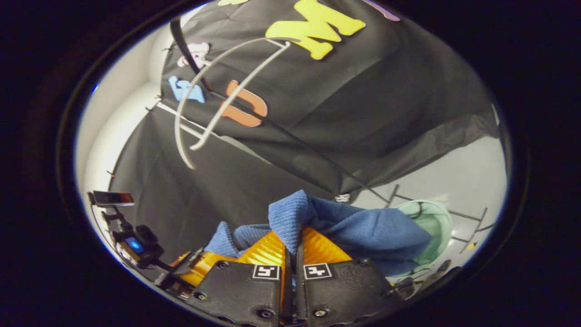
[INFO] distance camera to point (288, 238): 102 millimetres
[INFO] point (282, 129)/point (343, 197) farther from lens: point (343, 197)
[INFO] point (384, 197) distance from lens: 1083 millimetres
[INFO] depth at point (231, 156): 839 millimetres
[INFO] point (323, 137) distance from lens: 891 millimetres
